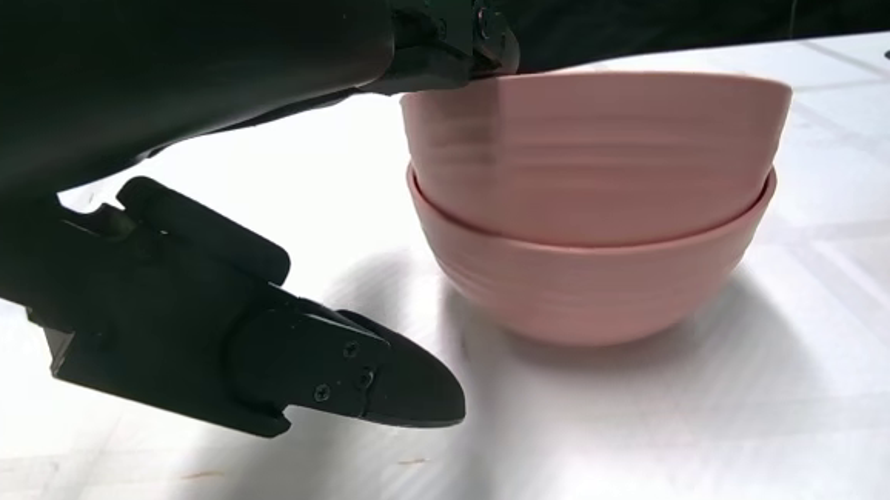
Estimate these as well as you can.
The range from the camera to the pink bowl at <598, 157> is 154 mm.
